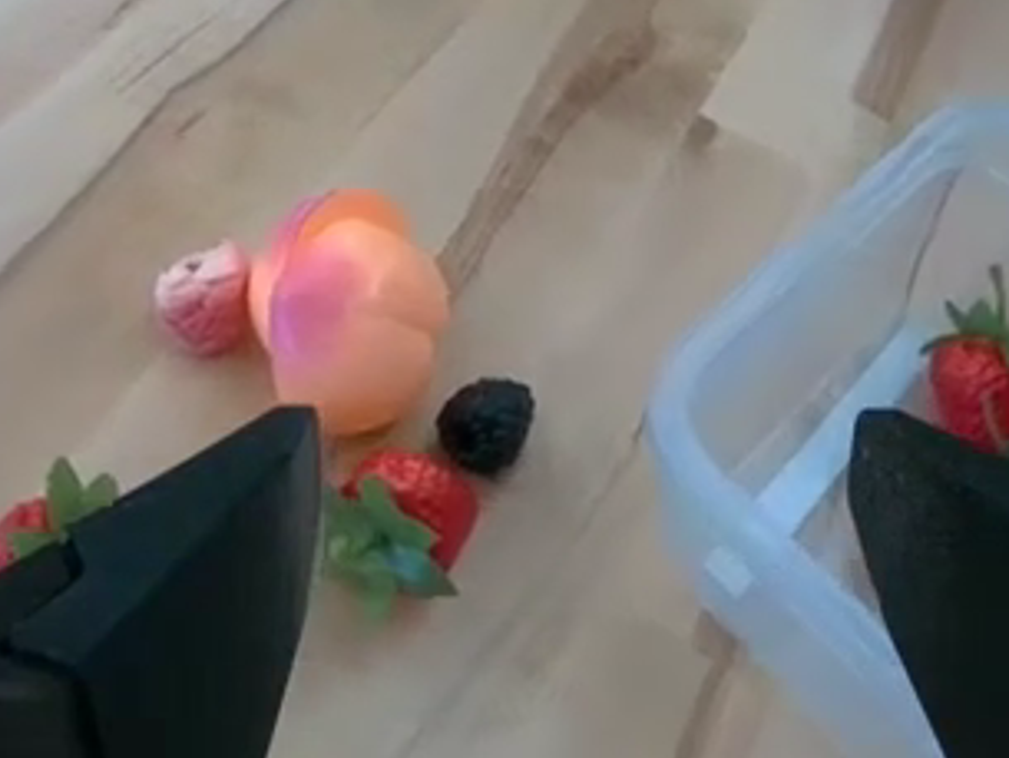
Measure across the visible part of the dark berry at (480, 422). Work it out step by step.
Physical size ≈ 2.3 cm
Edge pixels: (444, 408), (524, 440)
Size in pixels = √((524 - 444)² + (440 - 408)²) = 86 px
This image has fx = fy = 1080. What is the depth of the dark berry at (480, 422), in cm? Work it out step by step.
Depth = focal length · physical size / size in pixels = 1080 · 2.3 / 86 = 28.9 cm
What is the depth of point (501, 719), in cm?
25.1
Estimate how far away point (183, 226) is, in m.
0.317
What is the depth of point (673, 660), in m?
0.267
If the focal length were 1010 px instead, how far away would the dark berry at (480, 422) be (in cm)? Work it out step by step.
Depth = focal length · physical size / size in pixels = 1010 · 2.3 / 86 = 27.0 cm
